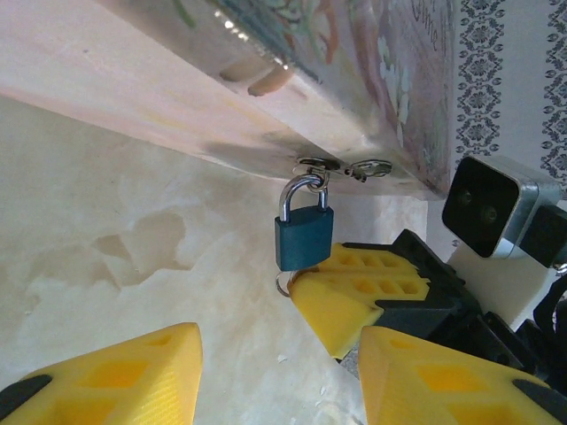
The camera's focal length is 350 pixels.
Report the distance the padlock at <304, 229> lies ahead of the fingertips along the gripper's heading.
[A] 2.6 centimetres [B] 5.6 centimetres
[B] 5.6 centimetres
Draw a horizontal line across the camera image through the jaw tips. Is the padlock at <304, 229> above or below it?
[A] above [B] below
[A] above
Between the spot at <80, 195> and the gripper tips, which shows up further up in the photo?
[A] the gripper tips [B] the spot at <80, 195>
[B] the spot at <80, 195>
